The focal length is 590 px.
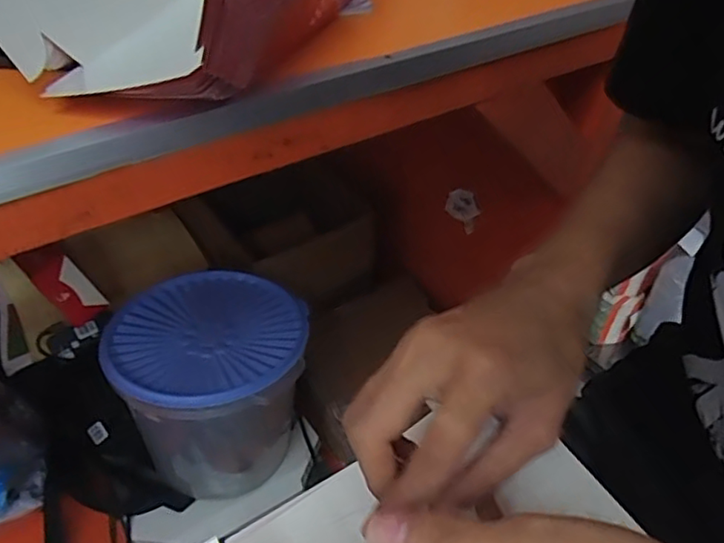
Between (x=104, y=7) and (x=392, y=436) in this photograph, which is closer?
(x=392, y=436)

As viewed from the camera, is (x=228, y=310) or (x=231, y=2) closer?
(x=231, y=2)

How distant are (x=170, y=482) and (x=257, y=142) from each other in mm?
601

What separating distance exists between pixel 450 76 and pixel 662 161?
0.525 ft

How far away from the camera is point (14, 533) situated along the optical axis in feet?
2.572

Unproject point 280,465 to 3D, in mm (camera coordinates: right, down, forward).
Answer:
(-116, 274, 829)

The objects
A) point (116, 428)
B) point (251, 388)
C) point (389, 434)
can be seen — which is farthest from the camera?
point (116, 428)

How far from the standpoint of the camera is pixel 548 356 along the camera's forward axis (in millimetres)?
247

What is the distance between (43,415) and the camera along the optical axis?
2.858ft

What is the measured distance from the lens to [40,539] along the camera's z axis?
78.7 cm

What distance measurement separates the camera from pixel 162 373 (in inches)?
26.52

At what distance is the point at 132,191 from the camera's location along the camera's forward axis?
345 millimetres

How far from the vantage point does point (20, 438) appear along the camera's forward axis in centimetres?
83.9

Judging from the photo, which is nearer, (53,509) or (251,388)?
(251,388)

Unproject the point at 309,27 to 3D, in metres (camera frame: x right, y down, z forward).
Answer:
(-0.037, -0.175, 0.419)

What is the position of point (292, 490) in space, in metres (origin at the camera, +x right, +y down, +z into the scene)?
(-0.096, 0.302, 0.810)

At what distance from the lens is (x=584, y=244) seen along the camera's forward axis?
31.8 centimetres

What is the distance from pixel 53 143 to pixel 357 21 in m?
0.314

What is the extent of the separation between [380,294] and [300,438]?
0.274 meters

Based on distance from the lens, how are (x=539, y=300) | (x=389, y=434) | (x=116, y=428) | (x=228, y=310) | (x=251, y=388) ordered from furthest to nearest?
(x=116, y=428), (x=228, y=310), (x=251, y=388), (x=539, y=300), (x=389, y=434)

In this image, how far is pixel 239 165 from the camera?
381 mm

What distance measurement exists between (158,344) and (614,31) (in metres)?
0.588

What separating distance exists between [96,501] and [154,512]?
0.085 meters
